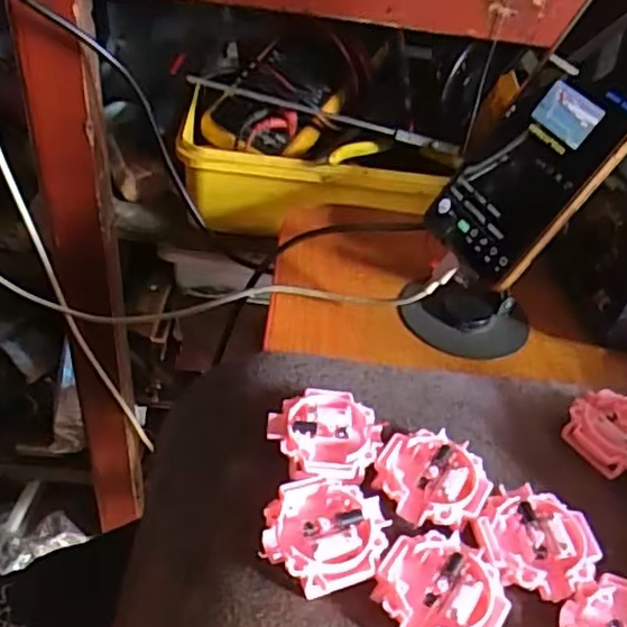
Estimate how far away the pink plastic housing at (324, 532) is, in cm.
30.9
